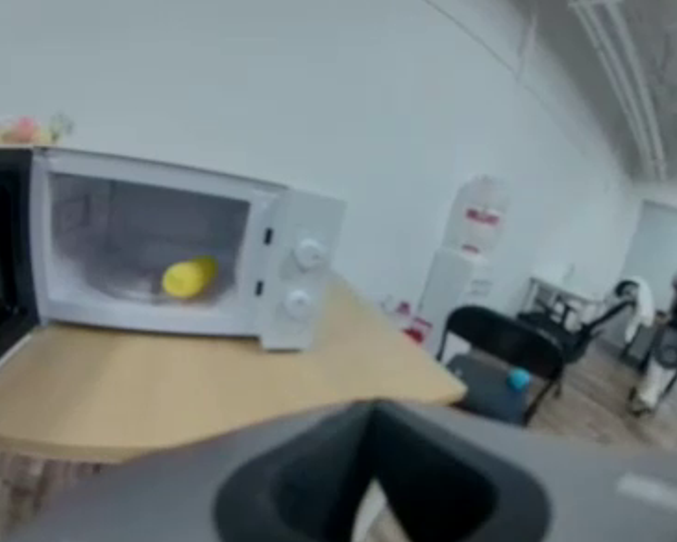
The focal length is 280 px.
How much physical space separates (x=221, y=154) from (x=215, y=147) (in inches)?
1.38

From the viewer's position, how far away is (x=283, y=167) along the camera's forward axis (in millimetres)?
1113

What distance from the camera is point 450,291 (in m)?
1.546

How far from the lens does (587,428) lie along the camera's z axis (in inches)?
53.08

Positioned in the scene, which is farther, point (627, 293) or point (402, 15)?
point (627, 293)

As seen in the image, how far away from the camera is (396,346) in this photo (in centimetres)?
53.0

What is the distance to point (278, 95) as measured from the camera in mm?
1003

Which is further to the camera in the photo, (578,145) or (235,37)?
(578,145)

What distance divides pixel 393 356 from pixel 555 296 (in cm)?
256.4

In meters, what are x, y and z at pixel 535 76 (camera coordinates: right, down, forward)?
(1.452, -1.477, 1.527)

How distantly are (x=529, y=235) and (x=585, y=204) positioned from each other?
49.27 inches

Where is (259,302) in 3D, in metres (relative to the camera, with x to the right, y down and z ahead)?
(-0.115, 0.046, 0.404)

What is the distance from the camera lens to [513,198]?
5.907 ft

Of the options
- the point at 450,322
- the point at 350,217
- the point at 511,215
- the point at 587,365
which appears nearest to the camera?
the point at 450,322

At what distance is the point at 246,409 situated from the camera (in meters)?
0.305

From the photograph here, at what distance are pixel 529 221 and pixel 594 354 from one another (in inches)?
93.63

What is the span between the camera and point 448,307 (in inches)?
61.09

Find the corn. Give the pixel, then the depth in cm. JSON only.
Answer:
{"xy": [191, 276], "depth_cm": 39.4}
